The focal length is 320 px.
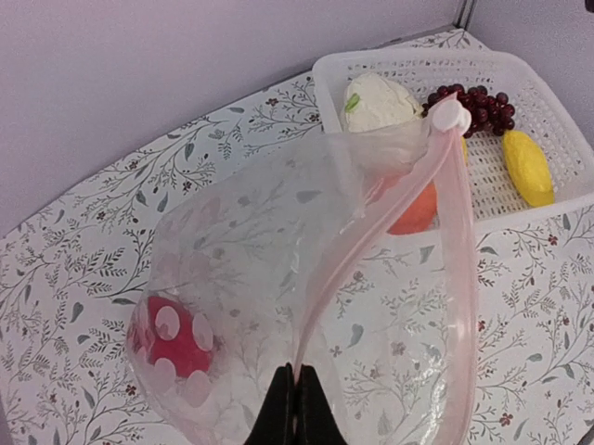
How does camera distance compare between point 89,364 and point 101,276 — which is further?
point 101,276

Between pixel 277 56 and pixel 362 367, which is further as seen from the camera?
pixel 277 56

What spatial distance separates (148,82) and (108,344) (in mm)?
354

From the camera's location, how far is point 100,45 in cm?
30.3

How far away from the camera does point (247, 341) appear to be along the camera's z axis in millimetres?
323

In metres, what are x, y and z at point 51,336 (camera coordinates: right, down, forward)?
(-0.338, 0.164, 0.331)

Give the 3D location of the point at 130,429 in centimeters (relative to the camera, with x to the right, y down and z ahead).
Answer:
(-19.2, 24.8, 28.0)

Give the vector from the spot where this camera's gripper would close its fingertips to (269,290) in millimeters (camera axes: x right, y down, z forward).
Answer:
(-28, 29, 256)

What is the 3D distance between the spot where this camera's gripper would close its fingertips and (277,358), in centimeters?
24.1

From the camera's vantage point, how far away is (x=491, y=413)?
0.263 meters

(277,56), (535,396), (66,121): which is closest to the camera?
(535,396)

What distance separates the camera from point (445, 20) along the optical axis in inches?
22.62

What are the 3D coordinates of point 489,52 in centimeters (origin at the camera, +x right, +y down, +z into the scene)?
(29.2, -24.8, 36.6)

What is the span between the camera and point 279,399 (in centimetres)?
7.3

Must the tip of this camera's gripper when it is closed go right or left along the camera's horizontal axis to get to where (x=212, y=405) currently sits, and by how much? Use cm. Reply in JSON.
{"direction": "left", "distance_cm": 8.8}

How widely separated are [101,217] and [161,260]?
13.1 cm

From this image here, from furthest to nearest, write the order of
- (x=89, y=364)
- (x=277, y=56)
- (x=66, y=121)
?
(x=277, y=56)
(x=66, y=121)
(x=89, y=364)

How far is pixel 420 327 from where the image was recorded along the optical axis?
32.2 cm

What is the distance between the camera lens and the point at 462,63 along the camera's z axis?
14.41 inches

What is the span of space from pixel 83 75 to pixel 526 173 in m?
0.588

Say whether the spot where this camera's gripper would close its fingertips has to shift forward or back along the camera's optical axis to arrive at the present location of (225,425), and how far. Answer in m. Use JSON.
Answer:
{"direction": "forward", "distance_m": 0.186}

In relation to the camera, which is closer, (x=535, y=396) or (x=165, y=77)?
(x=535, y=396)

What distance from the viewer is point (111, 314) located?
1.124 ft

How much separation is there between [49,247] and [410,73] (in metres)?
0.584

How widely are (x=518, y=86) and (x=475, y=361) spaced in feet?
1.302

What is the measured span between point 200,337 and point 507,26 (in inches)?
31.86

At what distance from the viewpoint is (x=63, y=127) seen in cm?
35.4
